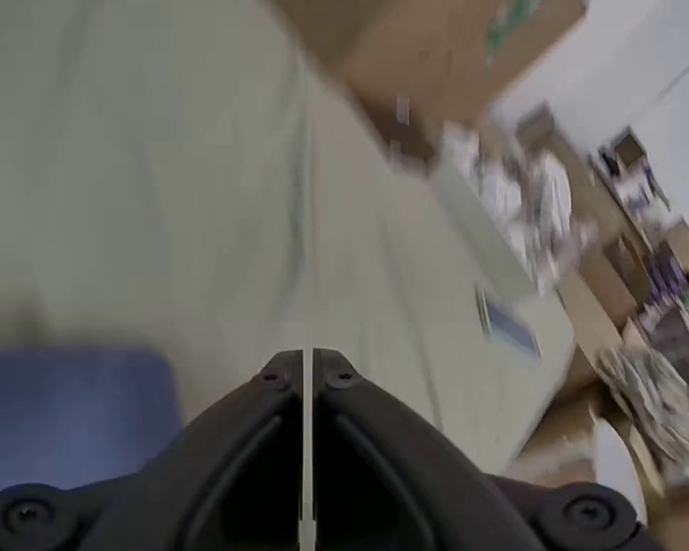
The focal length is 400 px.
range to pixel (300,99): 540 millimeters
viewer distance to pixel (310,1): 617 millimeters
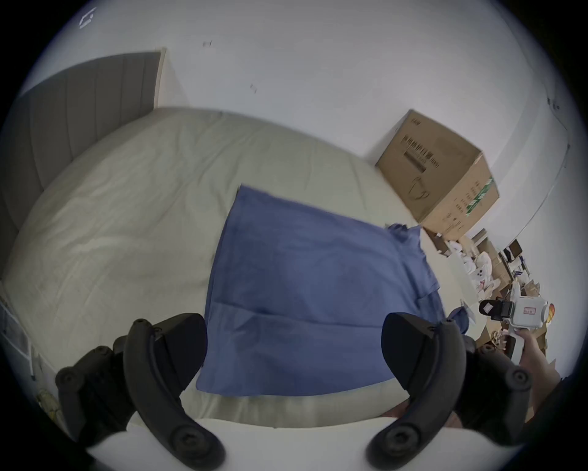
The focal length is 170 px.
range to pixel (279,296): 253 millimeters
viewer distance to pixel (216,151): 447 millimeters
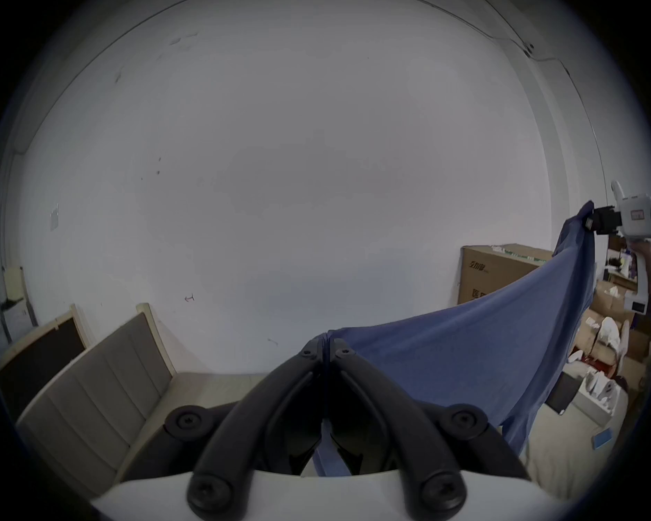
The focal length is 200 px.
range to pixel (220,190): 636 millimeters
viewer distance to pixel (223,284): 700 millimeters
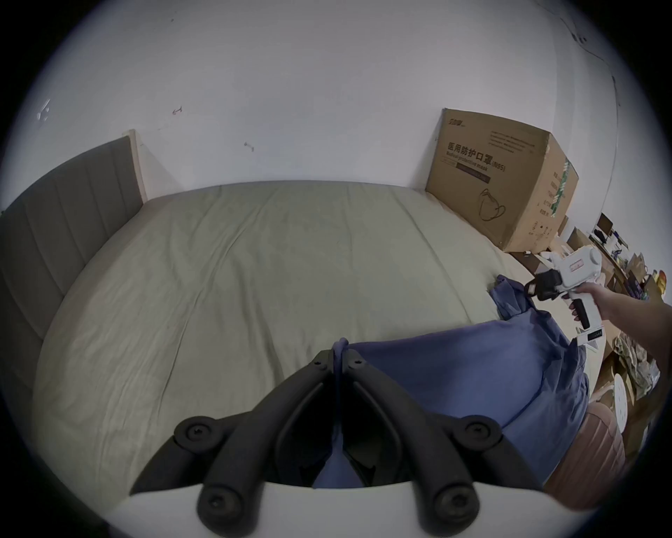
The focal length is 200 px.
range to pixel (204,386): 186 millimeters
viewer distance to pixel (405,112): 718 millimeters
